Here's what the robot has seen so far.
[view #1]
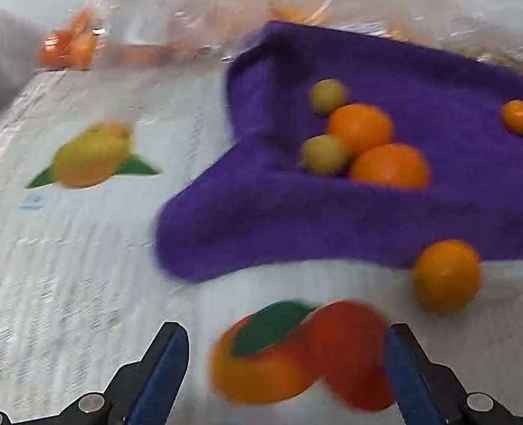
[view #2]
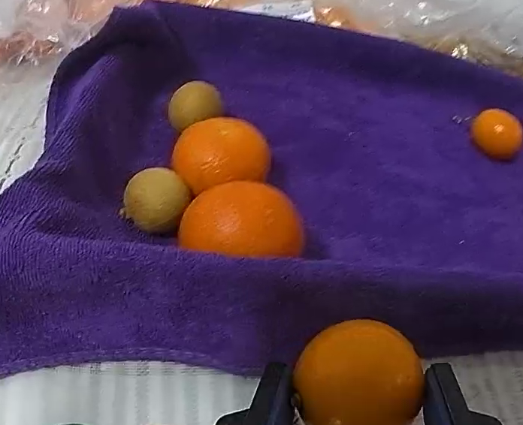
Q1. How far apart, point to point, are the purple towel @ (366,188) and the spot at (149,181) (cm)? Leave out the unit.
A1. 10.3

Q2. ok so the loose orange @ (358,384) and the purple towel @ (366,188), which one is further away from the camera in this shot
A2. purple towel

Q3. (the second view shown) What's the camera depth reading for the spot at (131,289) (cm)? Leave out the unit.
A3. 12.9

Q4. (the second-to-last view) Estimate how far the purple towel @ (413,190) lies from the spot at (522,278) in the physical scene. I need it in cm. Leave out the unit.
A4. 9.5

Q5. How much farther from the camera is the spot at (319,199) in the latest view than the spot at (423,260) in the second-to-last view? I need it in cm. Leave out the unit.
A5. 5.1

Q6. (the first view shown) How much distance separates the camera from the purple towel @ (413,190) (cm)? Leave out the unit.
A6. 16.0

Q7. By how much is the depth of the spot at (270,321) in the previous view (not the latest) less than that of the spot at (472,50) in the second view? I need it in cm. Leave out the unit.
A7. 16.2

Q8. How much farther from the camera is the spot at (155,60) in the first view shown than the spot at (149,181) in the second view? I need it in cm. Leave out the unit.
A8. 12.4

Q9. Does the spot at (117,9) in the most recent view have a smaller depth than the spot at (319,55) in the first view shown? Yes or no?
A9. yes

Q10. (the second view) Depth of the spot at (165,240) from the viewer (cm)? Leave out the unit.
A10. 17.2

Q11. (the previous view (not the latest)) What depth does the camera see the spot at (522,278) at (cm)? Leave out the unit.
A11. 17.4

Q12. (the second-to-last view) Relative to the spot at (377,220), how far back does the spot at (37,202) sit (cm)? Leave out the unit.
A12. 3.1

